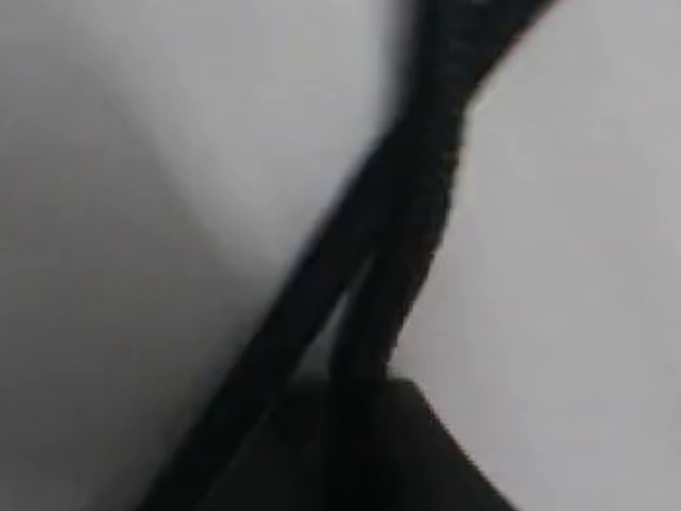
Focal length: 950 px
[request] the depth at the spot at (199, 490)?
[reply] Around 11.9 centimeters.
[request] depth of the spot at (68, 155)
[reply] Around 10.9 centimeters.
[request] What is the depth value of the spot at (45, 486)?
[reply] Around 11.8 centimeters.
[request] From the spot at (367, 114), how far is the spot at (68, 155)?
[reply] Around 3.6 centimeters.
